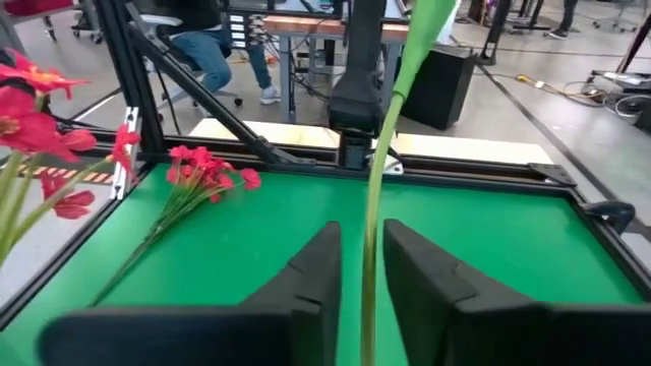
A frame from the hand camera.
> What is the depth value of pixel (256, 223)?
~49.6 centimeters.
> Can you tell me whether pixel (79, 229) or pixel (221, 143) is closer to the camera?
Pixel (79, 229).
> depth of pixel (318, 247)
~8.3 centimeters.
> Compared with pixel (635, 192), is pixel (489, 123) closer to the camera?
Nope.
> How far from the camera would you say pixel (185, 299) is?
~38.7 centimeters.
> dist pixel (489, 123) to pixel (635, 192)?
~99.7 centimeters.
